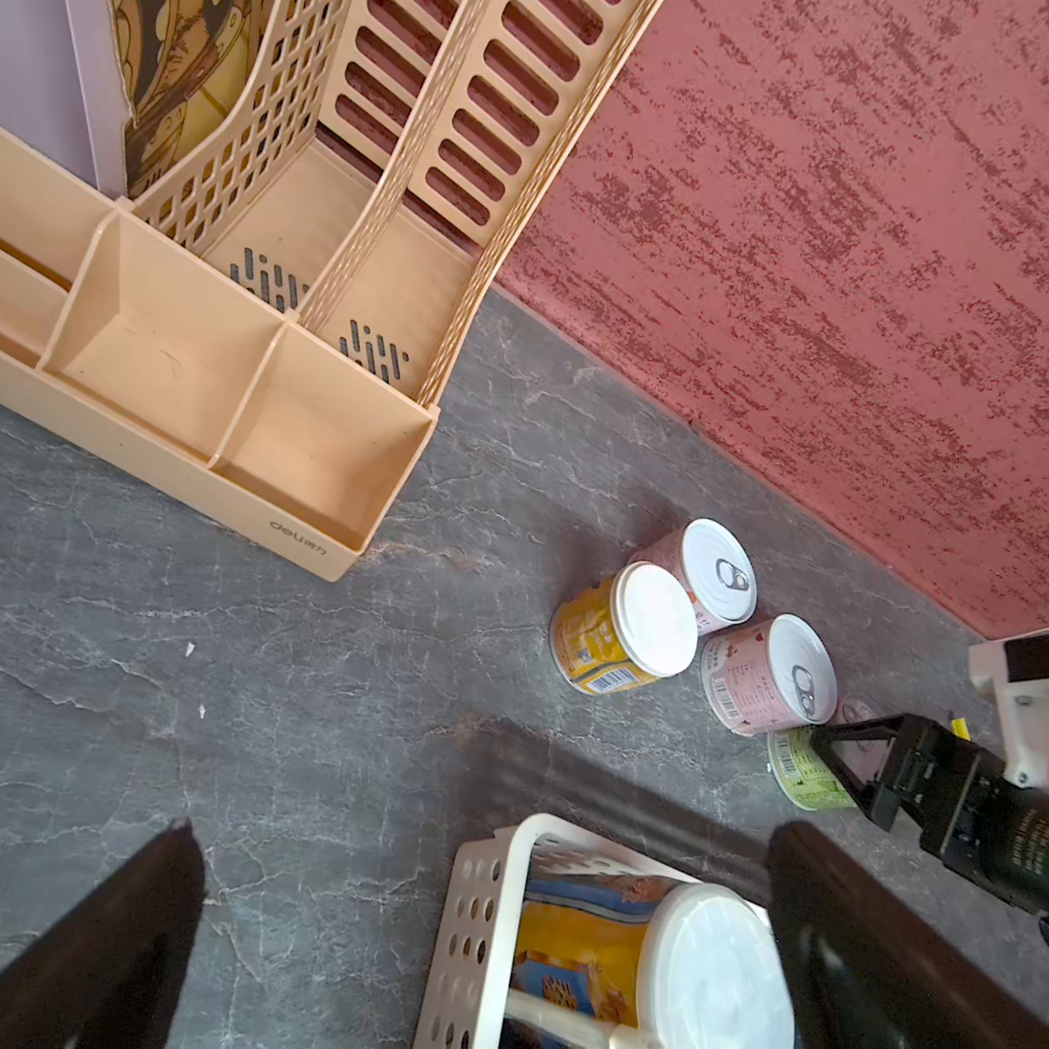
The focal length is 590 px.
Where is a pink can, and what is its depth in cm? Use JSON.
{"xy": [767, 668], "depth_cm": 42.1}
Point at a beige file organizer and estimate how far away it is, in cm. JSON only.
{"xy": [307, 387], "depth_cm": 30.8}
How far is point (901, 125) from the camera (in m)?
0.40
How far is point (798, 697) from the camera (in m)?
0.42
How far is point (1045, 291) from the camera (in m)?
0.46
